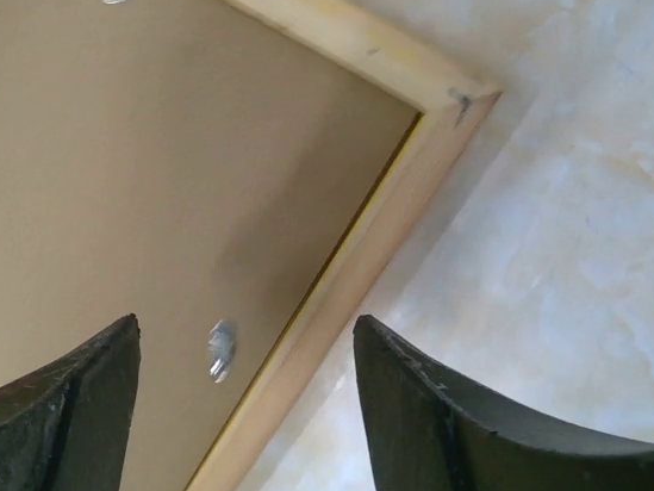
the surface at column 415, row 393 vs the surface at column 359, row 255 nearer: The surface at column 415, row 393.
measured depth of the surface at column 388, row 123: 17.6cm.
sensor-to-surface at column 521, row 432 distance: 7.5cm.
the surface at column 232, row 267 z-depth: 19.4cm.
the surface at column 88, row 316 range from camera: 20.3cm.
